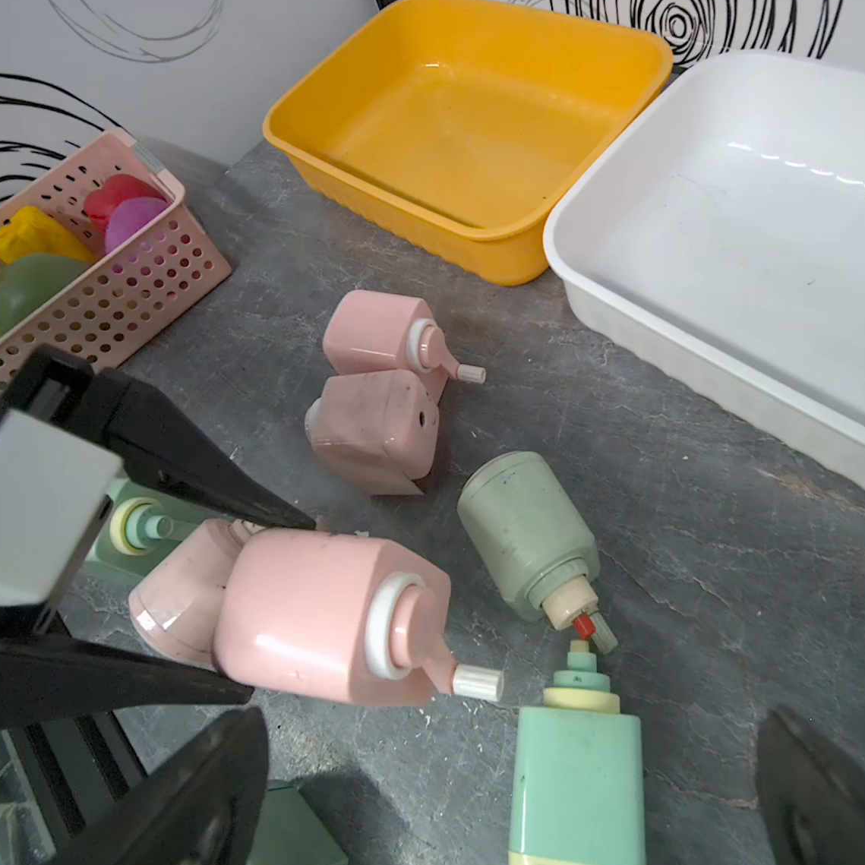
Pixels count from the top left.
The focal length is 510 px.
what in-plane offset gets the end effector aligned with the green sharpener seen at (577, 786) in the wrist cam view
0.026 m to the right, 0.118 m down
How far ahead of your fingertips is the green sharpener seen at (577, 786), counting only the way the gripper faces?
0.063 m
